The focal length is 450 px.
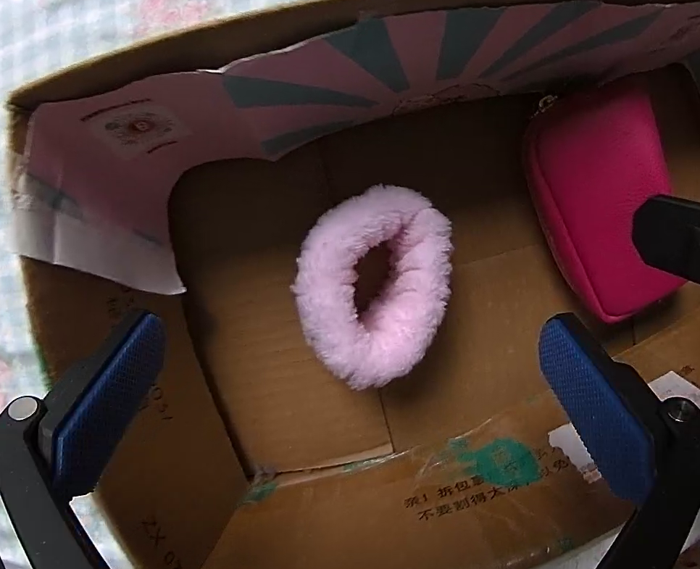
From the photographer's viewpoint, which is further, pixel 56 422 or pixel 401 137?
pixel 401 137

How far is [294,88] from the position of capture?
129 millimetres

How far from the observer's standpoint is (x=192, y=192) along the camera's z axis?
0.18 metres

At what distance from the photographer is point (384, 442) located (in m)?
0.20

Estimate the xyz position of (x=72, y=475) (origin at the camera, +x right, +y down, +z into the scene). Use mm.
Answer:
(-52, 40, 69)

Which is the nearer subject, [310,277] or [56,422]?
[56,422]

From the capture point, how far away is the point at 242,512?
6.69 inches

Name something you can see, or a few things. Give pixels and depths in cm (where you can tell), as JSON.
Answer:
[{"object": "magenta pouch", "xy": [606, 194], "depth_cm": 15.6}, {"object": "fluffy pink ring", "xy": [375, 285]}]

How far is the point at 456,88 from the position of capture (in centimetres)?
16.1

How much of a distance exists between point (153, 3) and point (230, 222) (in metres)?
0.12

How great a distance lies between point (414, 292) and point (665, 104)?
0.586 feet

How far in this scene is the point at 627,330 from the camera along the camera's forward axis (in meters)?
0.20

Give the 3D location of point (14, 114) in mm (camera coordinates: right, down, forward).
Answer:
(-96, -42, 94)

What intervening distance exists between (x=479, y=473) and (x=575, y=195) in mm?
115

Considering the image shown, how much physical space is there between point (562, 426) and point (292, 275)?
0.429 feet

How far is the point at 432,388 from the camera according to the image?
20.3 cm

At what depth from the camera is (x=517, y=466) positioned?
0.500 feet

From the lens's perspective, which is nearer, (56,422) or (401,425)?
(56,422)
